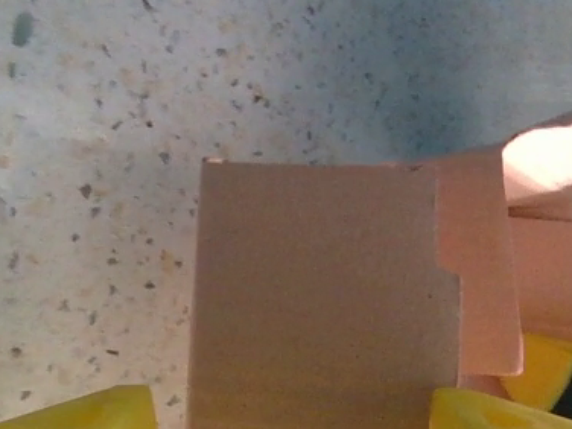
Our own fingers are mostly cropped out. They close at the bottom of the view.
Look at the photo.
The paper box at (x=359, y=291), left of the hand or right of it?
right
In its own camera frame, must the tool tip rise or drop to point straight at the paper box at (x=359, y=291)?
up
Find the gripper displacement, left-right and up-down in the camera view, that aligns it with the cardboard at (x=324, y=326). Give it in cm.
right by 0.5 centimeters, then up by 1.5 centimeters
Estimate how far from the lens the paper box at (x=359, y=291) is. Give it in cm.
9.1 centimeters
